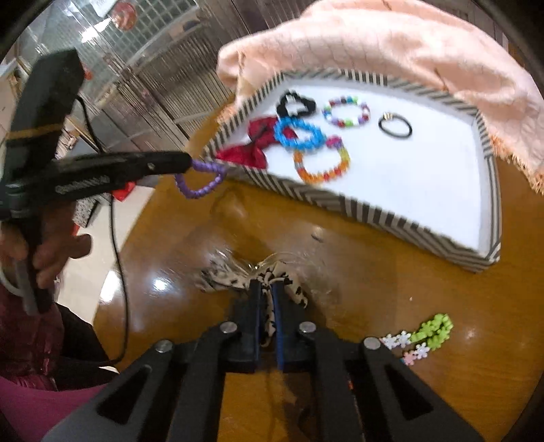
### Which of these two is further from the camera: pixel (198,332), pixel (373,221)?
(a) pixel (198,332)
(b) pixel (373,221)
a

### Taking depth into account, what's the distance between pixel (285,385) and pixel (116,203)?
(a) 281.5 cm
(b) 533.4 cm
a

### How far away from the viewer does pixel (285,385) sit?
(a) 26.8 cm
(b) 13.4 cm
b

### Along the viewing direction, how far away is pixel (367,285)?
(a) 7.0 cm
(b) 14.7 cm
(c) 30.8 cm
b

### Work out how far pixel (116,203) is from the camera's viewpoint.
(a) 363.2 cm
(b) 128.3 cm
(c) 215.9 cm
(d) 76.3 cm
c

